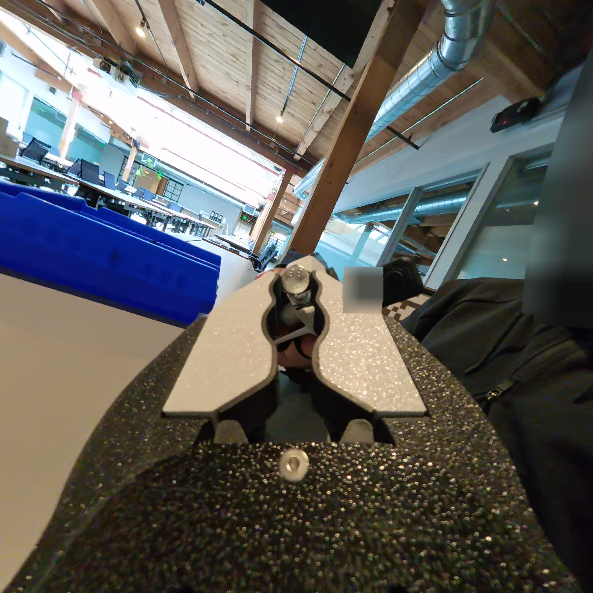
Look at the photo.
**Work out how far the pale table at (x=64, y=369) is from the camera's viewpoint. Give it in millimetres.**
214 mm

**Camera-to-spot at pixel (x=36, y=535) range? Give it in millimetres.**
117 mm

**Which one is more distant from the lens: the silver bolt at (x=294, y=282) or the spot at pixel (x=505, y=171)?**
the spot at pixel (x=505, y=171)

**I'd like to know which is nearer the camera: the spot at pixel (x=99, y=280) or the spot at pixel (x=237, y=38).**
the spot at pixel (x=99, y=280)

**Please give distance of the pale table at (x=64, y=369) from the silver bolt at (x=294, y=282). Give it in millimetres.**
227 mm

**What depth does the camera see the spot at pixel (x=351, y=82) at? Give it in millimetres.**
3056 mm

